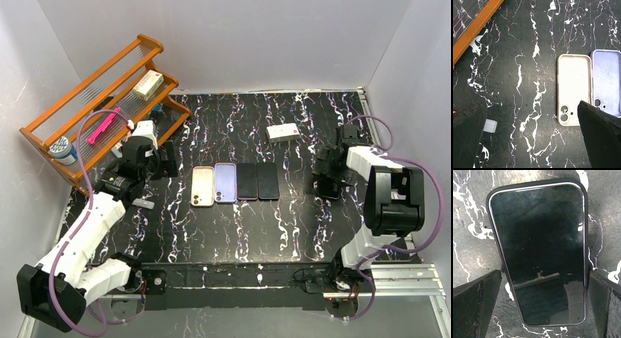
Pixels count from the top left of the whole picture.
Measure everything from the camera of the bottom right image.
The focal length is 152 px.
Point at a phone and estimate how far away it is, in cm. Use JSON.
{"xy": [542, 257], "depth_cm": 13.2}
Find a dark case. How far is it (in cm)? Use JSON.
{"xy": [535, 184], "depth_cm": 10.7}
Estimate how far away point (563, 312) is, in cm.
16.2
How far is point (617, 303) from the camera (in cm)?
8.2
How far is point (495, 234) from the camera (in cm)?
12.5
